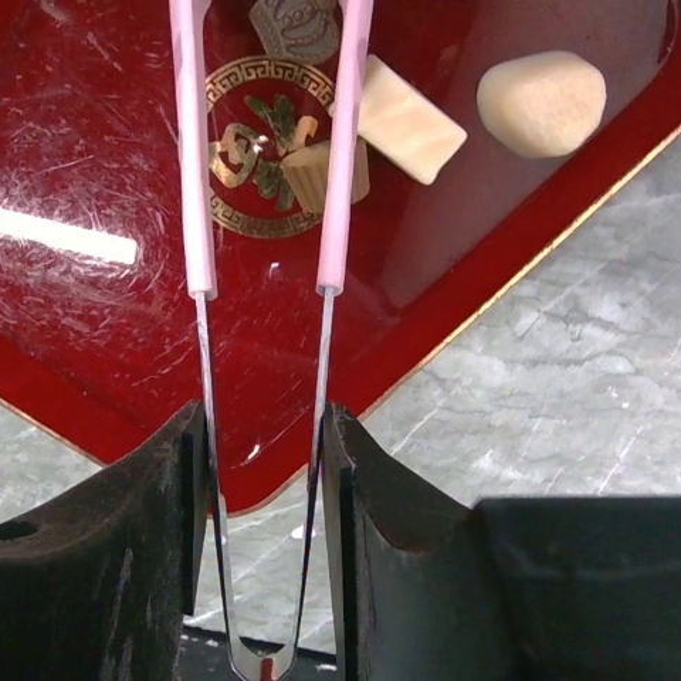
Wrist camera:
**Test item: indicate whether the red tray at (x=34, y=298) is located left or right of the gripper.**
Pretty sure it's left.

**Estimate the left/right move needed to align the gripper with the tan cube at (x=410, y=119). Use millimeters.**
Around 39 mm to the right.

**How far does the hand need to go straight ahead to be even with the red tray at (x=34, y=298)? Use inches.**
Something like 2.5 in.

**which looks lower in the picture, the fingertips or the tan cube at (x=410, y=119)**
The fingertips are lower in the picture.

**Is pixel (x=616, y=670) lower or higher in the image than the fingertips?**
Pixel (x=616, y=670) is lower in the image.

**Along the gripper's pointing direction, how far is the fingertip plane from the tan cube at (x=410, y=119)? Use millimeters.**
Close to 77 mm.

